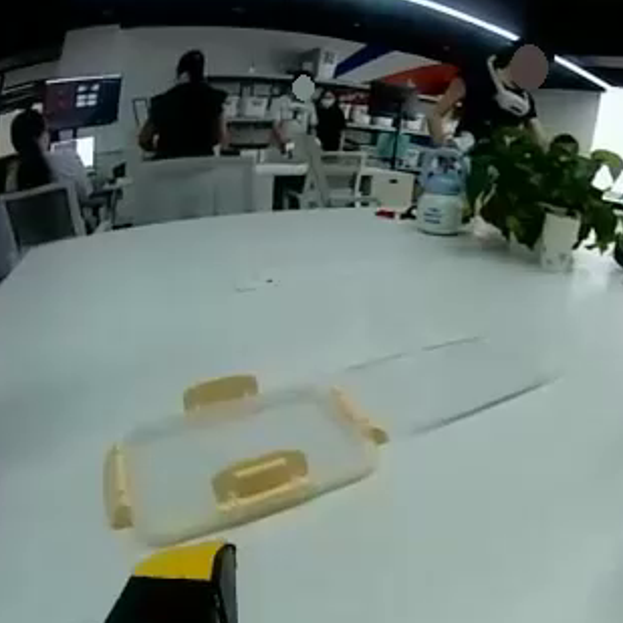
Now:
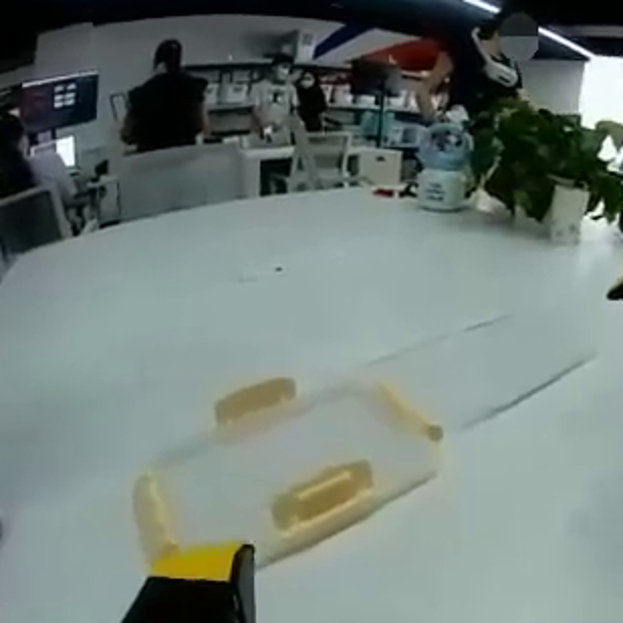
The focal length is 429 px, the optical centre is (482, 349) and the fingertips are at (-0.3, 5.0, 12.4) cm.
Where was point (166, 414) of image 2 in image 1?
[144, 398]
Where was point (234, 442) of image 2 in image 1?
[197, 428]
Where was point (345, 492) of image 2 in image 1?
[280, 477]
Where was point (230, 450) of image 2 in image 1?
[192, 434]
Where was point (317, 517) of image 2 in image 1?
[254, 496]
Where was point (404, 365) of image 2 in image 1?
[366, 375]
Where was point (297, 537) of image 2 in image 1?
[235, 512]
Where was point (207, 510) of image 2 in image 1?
[164, 483]
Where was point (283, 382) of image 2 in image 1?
[247, 379]
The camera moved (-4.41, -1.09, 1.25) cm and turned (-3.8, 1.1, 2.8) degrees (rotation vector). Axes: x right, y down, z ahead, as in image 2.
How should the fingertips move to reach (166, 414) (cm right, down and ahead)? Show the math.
Match in image 1: (144, 398)
Lens distortion: too large to triangulate
Depth by eye ≈ 25.5 cm
Right of the camera ≈ -23.8 cm
Down from the camera ≈ 4.9 cm
Offset = (right, down, depth) - fingertips = (-23.8, 4.9, 25.5) - (-0.3, 5.0, 12.4) = (-23.5, -0.1, 13.1) cm
Between the fingers? no
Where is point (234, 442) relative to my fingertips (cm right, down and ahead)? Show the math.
Match in image 1: (197, 428)
Lens distortion: too large to triangulate
Depth by eye ≈ 24.8 cm
Right of the camera ≈ -16.6 cm
Down from the camera ≈ 6.2 cm
Offset = (right, down, depth) - fingertips = (-16.6, 6.2, 24.8) - (-0.3, 5.0, 12.4) = (-16.3, 1.2, 12.4) cm
Between the fingers? no
